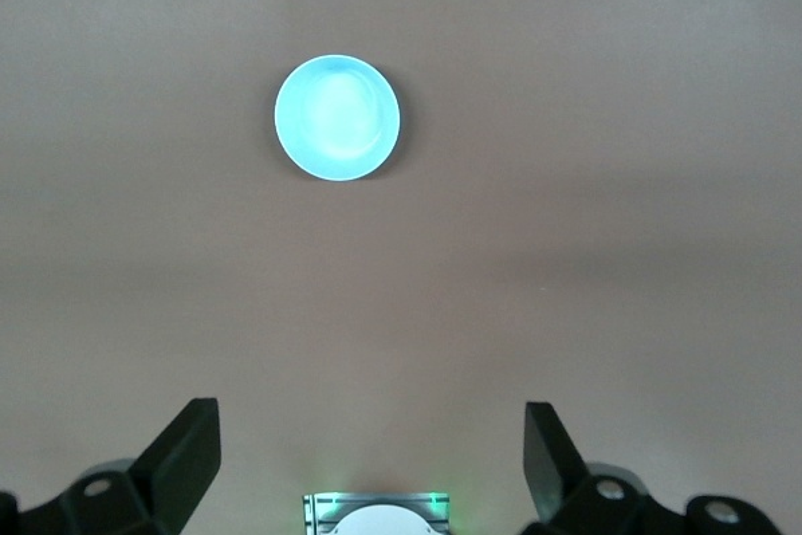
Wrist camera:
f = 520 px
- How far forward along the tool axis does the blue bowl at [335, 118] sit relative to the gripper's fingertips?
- The blue bowl at [335, 118]: 39 centimetres.
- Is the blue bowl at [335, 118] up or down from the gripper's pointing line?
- Go up.
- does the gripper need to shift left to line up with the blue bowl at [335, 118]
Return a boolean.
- true
